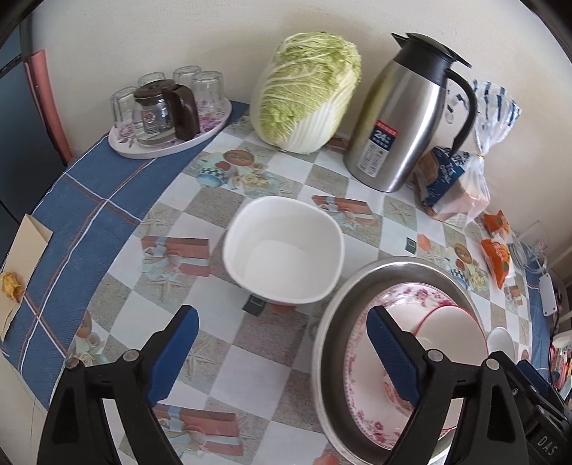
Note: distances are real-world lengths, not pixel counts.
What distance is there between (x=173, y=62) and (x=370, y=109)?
48.7 cm

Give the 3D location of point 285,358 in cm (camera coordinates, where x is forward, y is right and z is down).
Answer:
(20.8, 0.0, 12.7)

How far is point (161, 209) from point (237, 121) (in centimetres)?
25.2

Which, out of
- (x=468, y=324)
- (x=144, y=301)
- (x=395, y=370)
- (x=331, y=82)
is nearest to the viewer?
(x=395, y=370)

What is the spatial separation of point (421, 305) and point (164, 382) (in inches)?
10.08

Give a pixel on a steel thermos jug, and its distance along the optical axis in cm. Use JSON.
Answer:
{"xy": [405, 112], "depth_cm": 26.0}

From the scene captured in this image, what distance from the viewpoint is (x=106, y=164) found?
0.32 m

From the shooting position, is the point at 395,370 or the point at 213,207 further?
the point at 213,207

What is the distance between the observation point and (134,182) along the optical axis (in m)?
0.30

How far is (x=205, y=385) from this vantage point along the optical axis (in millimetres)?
179

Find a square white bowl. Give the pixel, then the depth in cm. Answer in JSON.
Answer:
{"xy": [286, 250], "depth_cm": 27.5}

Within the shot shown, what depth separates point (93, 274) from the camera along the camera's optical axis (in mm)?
214

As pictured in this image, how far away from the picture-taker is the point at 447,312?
161 mm

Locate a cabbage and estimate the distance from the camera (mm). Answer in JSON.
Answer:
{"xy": [308, 93], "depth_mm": 264}

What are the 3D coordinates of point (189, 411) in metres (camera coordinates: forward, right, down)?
(0.159, -0.094, 0.173)

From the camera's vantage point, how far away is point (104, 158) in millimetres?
327

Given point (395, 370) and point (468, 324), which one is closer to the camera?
point (395, 370)

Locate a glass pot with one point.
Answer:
(166, 115)

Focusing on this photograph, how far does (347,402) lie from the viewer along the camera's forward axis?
0.14 metres

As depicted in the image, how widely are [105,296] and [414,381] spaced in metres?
0.30

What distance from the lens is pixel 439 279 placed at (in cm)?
22.4
